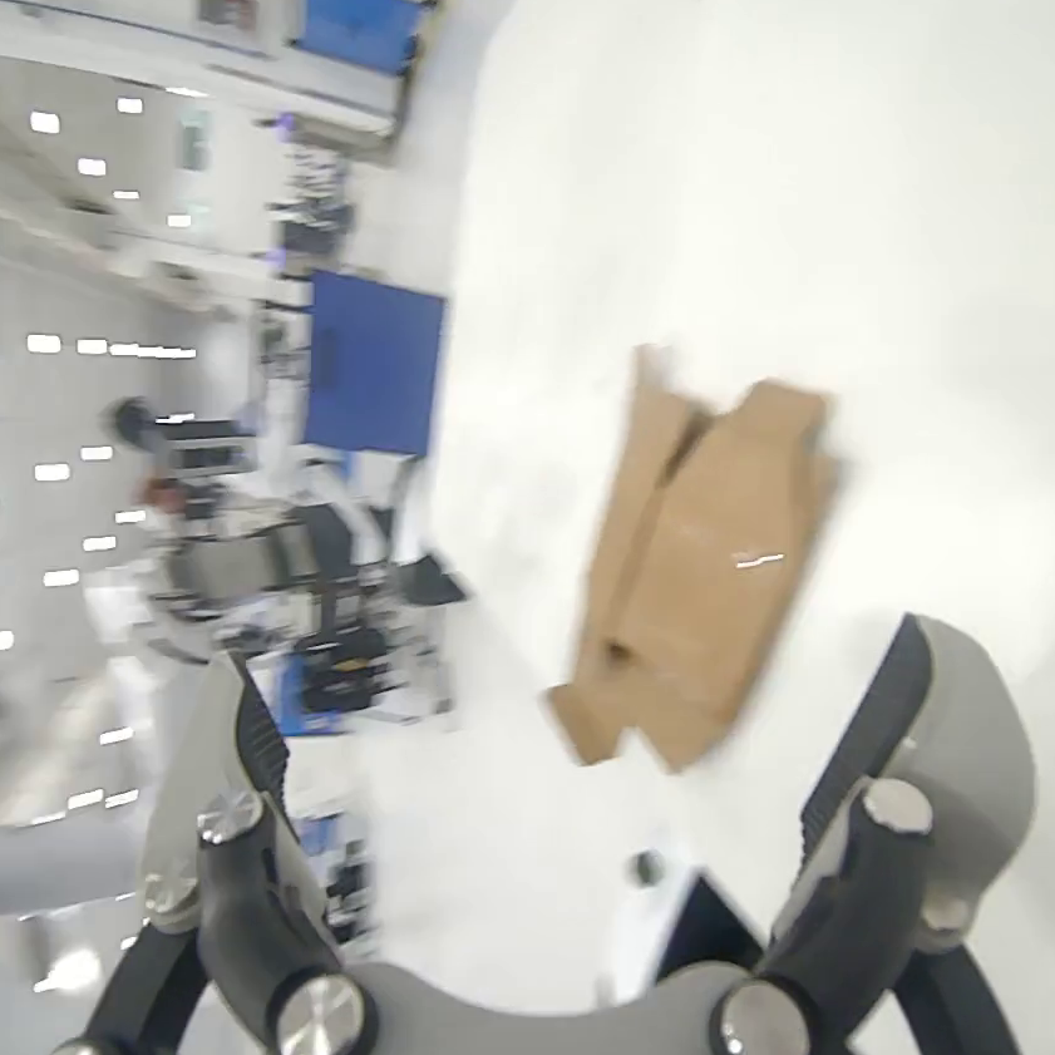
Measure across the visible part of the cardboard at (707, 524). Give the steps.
Real size: about 15.6 cm
Edges: (651, 741), (739, 404)
Size in the image = sqrt((739 - 651)^2 + (741 - 404)^2) = 348 px
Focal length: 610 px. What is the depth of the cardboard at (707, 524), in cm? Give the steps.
Depth = focal length * real size / size in the image = 610 * 15.6 / 348 = 27.3 cm
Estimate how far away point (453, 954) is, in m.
3.20
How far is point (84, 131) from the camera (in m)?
4.85
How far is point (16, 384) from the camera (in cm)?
528.9
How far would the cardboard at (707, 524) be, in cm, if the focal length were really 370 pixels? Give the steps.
Depth = focal length * real size / size in the image = 370 * 15.6 / 348 = 16.6 cm
